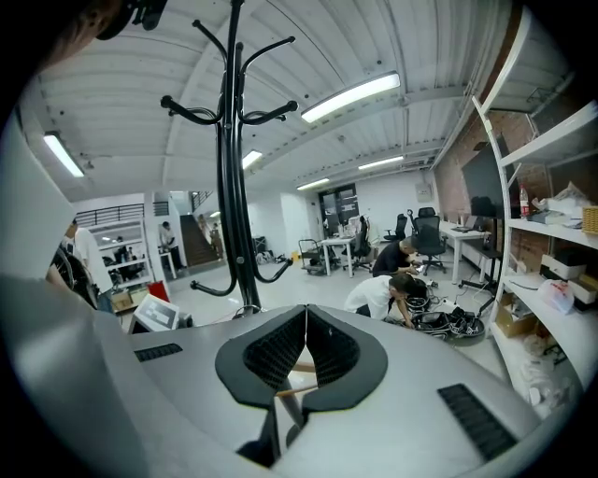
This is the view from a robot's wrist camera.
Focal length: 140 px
**Question:** Identify whichever of the rack located at (230, 186) and the surface at (295, 164) lies farther from the camera.
**Answer:** surface at (295, 164)

**Question:** Now find how far the surface at (424, 217) is from the rack located at (230, 186). (Unit: m)
**Answer:** 3.26

**Question:** The surface at (295, 164) and the surface at (343, 230): distance, in m?
**Answer:** 2.26

**Question:** I need to know: is the surface at (424, 217) over 4 meters from the camera? (yes/no)
**Answer:** no

**Question:** For this image, is the camera closer to the surface at (343, 230) or not, when compared with the surface at (223, 305)? (yes/no)
**Answer:** no

**Question:** For the log: distance between the surface at (202, 310) and the surface at (290, 113), in m?
**Answer:** 3.54

**Question:** How far from the camera would you say the surface at (290, 113) is, in m?
**Answer:** 1.75

**Question:** Tell me how far it is between the surface at (223, 305) and the surface at (285, 297). (Unit: m)
**Answer:** 1.12

